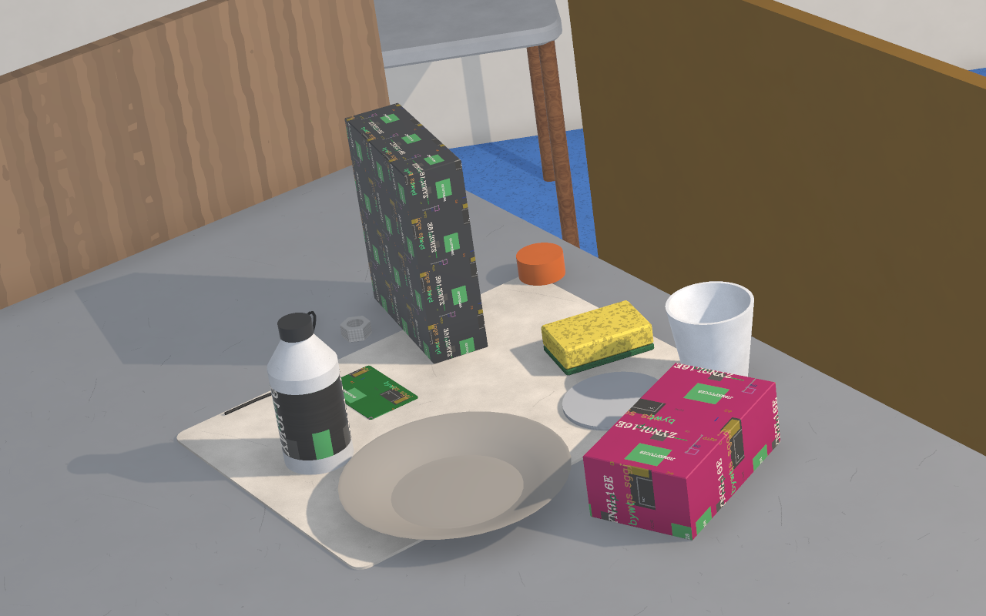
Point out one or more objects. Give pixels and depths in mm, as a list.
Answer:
- coaster (605, 398): 2341 mm
- card (373, 393): 2407 mm

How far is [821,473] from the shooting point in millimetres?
2202

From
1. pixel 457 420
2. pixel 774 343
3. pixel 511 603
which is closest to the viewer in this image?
pixel 511 603

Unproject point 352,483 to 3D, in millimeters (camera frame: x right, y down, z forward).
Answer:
(-121, 151, 2240)

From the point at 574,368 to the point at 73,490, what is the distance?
46.6 cm

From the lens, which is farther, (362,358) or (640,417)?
(362,358)

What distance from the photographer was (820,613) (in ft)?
6.655

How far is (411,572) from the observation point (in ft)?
7.048

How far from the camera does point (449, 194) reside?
2374 mm

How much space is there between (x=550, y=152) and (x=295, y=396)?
2528mm

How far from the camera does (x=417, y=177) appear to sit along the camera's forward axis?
2354 millimetres

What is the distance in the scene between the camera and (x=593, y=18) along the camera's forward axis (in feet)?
9.694

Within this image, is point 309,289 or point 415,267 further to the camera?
point 309,289

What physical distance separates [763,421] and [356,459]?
0.355m

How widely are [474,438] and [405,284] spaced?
0.713 feet

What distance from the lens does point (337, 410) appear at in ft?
7.480

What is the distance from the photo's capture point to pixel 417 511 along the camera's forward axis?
221.6 centimetres

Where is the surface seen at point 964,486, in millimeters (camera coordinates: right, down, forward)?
(390, 148, 2158)
